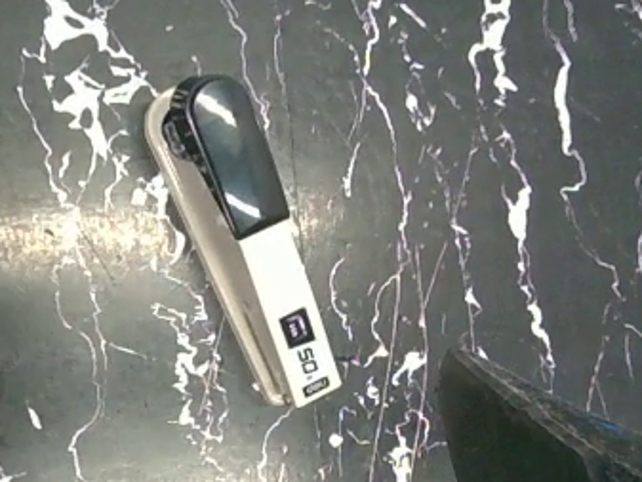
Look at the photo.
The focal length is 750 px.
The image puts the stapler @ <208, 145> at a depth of 28.7 centimetres.
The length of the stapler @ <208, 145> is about 14.5 centimetres.
